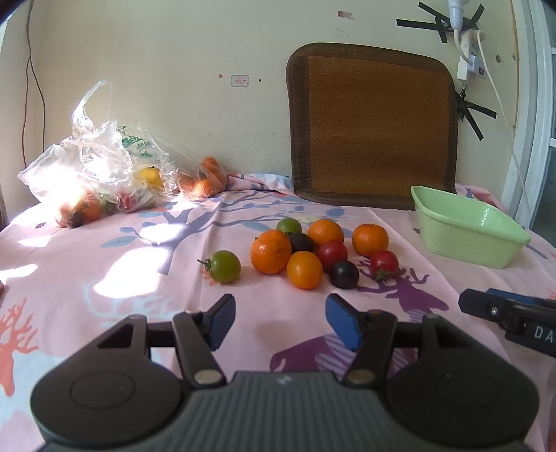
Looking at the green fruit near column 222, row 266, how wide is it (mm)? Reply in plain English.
The green fruit near column 222, row 266 is roughly 27 mm across.
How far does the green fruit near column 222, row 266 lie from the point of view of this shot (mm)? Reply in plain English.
From the viewpoint of this photo, the green fruit near column 222, row 266 is 203 mm away.
